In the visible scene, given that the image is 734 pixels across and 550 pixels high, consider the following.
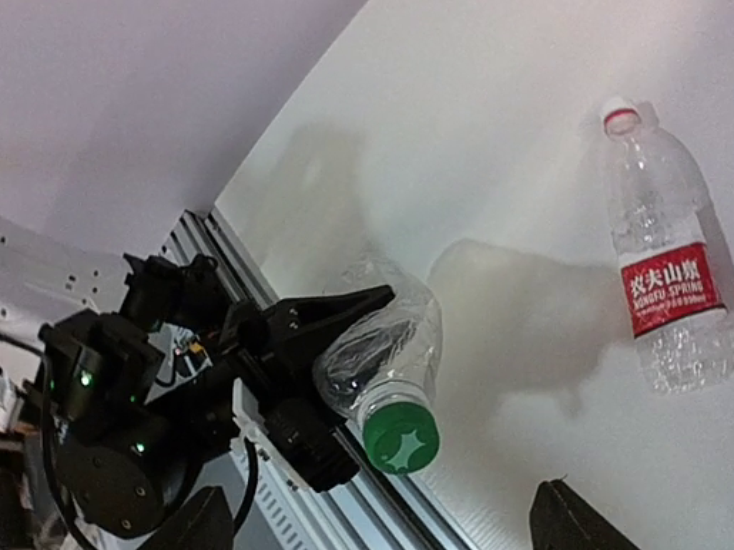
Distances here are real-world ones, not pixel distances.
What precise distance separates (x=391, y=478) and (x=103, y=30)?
2.096 ft

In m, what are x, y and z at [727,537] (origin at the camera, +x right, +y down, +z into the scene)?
(0.242, 0.180, 0.232)

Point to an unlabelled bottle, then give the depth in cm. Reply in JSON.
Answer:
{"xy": [395, 336], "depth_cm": 26.8}

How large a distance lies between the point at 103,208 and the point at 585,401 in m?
0.69

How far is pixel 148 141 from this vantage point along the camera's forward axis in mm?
658

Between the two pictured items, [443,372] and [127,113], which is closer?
[443,372]

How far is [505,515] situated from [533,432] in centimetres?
6.9

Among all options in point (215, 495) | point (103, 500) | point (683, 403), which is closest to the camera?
point (215, 495)

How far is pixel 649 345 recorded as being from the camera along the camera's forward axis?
271 mm

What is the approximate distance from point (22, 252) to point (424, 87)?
46.5 cm

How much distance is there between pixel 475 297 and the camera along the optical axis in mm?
412

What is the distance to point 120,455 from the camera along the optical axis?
0.21 metres

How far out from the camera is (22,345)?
277 mm

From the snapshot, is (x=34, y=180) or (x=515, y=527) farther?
(x=34, y=180)

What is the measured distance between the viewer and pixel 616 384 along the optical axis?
31.8 cm

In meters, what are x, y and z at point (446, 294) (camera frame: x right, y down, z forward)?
(0.071, 0.017, 0.430)

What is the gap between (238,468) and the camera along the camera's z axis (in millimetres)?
515

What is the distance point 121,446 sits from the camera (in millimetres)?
221
